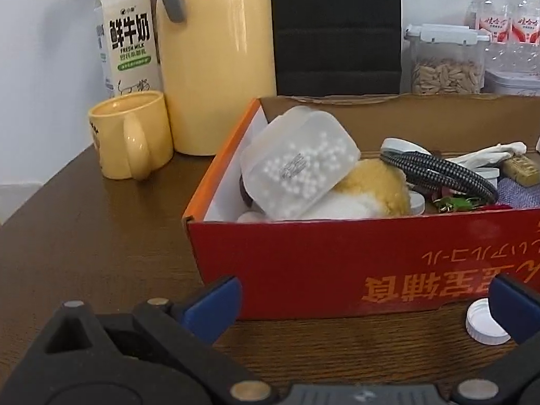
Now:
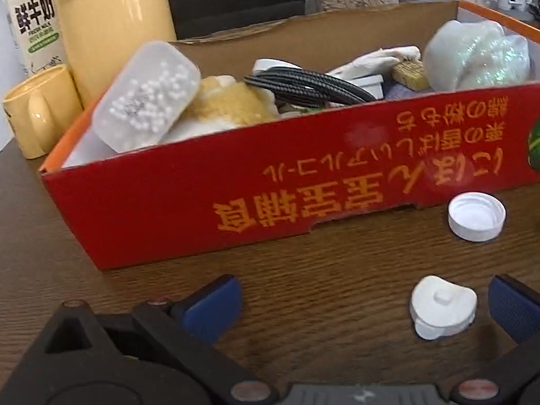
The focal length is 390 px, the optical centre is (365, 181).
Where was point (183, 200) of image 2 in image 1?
[339, 271]
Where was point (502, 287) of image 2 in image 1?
on the gripper
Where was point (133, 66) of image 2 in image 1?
[293, 130]
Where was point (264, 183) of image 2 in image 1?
[419, 265]
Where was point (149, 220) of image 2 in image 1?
[296, 284]
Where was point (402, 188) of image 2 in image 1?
[524, 278]
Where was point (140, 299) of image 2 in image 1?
[270, 355]
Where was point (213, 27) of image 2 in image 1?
[308, 83]
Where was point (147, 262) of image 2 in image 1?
[275, 319]
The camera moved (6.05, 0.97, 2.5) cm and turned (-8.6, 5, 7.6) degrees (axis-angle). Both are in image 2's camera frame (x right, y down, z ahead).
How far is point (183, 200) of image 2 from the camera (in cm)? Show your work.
Match in image 1: (339, 271)
Lens distortion: too large to triangulate
Depth ≈ 17.0 cm
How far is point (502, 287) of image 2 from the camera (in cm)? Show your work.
Match in image 1: it moves with the camera, so can't triangulate
Depth ≈ 12.4 cm
